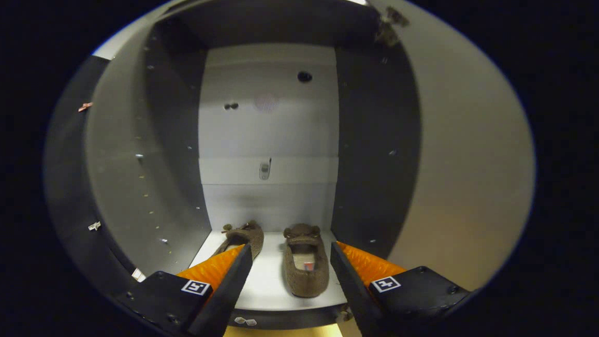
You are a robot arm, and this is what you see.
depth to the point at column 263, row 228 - 42 centimetres
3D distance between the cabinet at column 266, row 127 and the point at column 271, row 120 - 2 centimetres
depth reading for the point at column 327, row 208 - 43 centimetres
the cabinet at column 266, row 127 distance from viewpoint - 36 centimetres
